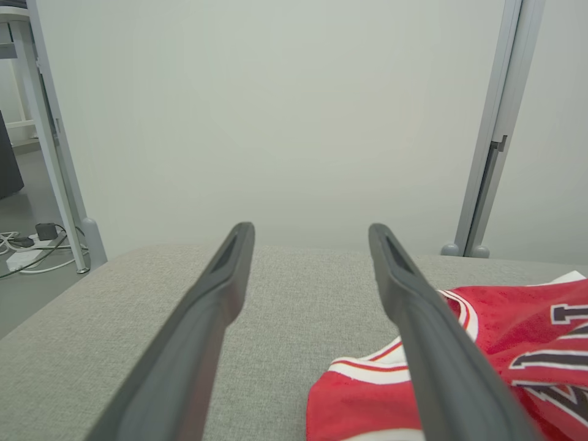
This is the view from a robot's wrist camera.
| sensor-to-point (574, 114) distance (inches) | 20.8 |
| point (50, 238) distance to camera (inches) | 46.2 |
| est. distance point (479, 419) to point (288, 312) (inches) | 10.8 |
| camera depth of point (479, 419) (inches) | 1.9 |
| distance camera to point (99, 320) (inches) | 12.8 |
